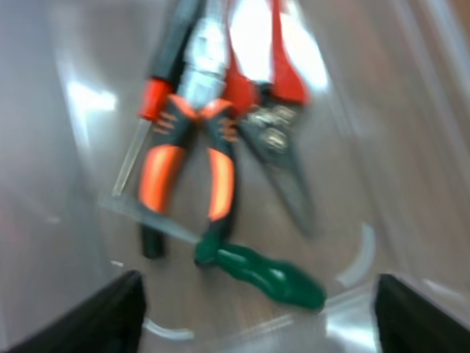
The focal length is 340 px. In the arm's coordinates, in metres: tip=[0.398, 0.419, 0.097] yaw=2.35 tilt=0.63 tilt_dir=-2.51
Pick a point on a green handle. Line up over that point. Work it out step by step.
Green handle: pixel (277, 276)
Spot straight below the gripper: (242, 260)
Error right in the image ≈ 0.019 m
Error up in the image ≈ -0.009 m
Image right, in the arm's axes = (cos(yaw), sin(yaw)) = (cos(2.35), sin(2.35)) = (-0.703, 0.711)
Image up, in the arm's axes = (-sin(yaw), cos(yaw)) = (-0.711, -0.703)
Move = error right * image right + error up * image up = 0.019 * (-0.703, 0.711) + (-0.009) * (-0.711, -0.703) = (-0.007, 0.020) m
New position = tip + move = (0.398, 0.419) + (-0.007, 0.020) = (0.391, 0.439) m
Distance to move = sqrt((-0.007)^2 + 0.020^2) = 0.021 m
Lined up before the move (within 0.02 m)? 0.021 >= 0.02, so no
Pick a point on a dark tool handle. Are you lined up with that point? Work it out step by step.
Dark tool handle: pixel (215, 114)
Spot straight below the gripper: (242, 260)
Error right in the image ≈ -0.017 m
Error up in the image ≈ 0.078 m
Image right, in the arm's axes = (cos(yaw), sin(yaw)) = (cos(2.35), sin(2.35)) = (-0.703, 0.711)
Image up, in the arm's axes = (-sin(yaw), cos(yaw)) = (-0.711, -0.703)
Move = error right * image right + error up * image up = -0.017 * (-0.703, 0.711) + 0.078 * (-0.711, -0.703) = (-0.044, -0.067) m
New position = tip + move = (0.398, 0.419) + (-0.044, -0.067) = (0.354, 0.352) m
Distance to move = sqrt((-0.044)^2 + (-0.067)^2) = 0.080 m
Lined up (within 0.02 m)? 0.080 >= 0.02, so no
